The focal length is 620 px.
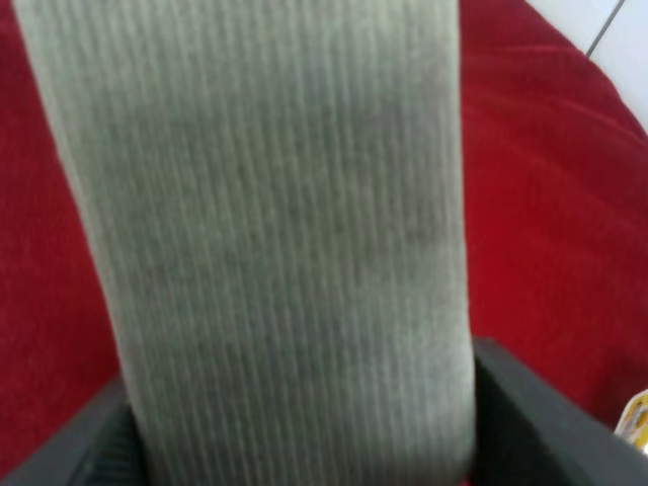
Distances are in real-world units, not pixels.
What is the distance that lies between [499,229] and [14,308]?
0.796 ft

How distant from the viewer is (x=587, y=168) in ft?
1.215

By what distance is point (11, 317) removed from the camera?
275 millimetres

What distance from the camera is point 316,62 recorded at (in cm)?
7.3

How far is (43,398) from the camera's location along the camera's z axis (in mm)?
261

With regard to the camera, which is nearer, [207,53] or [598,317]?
[207,53]

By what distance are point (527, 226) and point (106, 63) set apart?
0.991ft

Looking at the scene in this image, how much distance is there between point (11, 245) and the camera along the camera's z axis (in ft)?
0.952

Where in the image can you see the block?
(264, 233)

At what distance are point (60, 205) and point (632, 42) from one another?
384 mm

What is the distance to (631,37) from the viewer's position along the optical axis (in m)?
0.435

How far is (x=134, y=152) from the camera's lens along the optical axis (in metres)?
0.075

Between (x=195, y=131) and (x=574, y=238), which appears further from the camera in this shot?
(x=574, y=238)

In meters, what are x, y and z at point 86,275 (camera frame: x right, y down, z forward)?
(-0.113, 0.009, 0.290)

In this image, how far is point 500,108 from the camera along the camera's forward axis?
0.384 m

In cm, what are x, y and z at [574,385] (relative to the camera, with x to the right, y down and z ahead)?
(11.7, 6.2, 30.1)

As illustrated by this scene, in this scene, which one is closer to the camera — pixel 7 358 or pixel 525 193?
pixel 7 358
